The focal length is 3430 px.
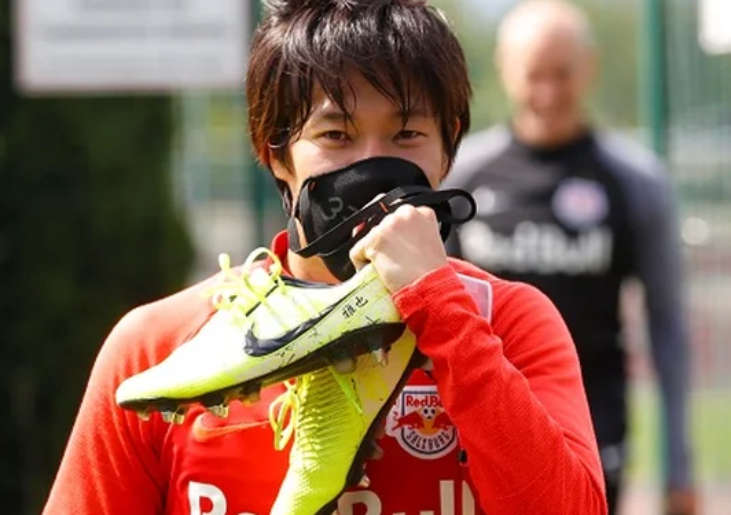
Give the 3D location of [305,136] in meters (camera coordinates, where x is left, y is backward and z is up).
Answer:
(0.07, -4.04, 0.14)

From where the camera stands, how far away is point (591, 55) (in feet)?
33.0

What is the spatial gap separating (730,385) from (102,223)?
3.23 meters

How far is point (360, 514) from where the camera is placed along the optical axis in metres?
4.01

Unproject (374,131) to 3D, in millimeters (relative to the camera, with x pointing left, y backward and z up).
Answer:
(-10, -3943, 145)

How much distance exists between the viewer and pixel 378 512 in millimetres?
4008

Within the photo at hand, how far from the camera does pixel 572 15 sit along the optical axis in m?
10.0

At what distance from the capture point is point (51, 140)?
12590 mm

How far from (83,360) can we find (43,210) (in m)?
0.57

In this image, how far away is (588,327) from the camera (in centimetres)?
951

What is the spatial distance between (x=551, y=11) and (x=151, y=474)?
5873mm

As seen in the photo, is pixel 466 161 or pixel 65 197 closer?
pixel 466 161

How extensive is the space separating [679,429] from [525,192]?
3.07 ft

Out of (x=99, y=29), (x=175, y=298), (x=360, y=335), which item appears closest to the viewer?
(x=360, y=335)

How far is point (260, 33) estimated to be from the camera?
14.0 feet

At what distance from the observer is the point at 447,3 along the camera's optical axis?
41.2 ft

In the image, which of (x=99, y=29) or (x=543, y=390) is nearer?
(x=543, y=390)

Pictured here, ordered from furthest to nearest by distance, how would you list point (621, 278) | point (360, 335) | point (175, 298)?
point (621, 278)
point (175, 298)
point (360, 335)

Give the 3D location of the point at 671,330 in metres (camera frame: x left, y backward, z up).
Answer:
(-0.90, -10.16, -0.22)

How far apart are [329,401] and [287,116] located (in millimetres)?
417

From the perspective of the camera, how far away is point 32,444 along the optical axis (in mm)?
12551

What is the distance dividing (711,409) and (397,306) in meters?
11.0
